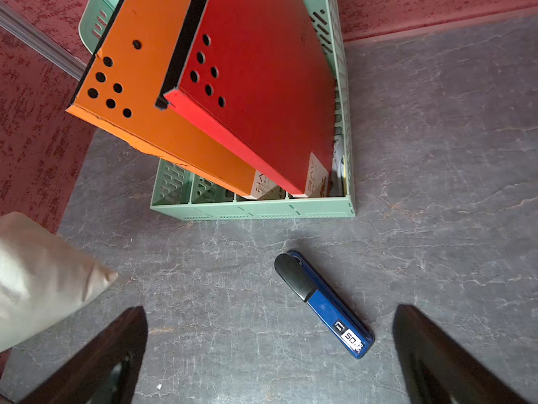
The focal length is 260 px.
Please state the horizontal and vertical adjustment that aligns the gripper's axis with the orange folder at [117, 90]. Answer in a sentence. Aligning the claw with the orange folder at [117, 90] in gripper coordinates takes 0.137m to the left and 0.042m up.
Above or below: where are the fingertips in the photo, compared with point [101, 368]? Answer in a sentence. In the photo, the fingertips are above point [101, 368].
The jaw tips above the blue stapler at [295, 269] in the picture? No.
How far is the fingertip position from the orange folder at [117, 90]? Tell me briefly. Something like 0.231m.
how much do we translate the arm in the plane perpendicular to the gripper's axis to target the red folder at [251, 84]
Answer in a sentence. The move is 0.015m to the left and 0.047m up.
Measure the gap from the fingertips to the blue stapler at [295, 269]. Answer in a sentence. That's about 0.271m.
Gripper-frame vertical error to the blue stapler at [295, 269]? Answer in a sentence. The gripper's vertical error to the blue stapler at [295, 269], expressed in its own frame, is 0.179m down.
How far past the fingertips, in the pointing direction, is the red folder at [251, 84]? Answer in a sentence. I'd say 0.185m.
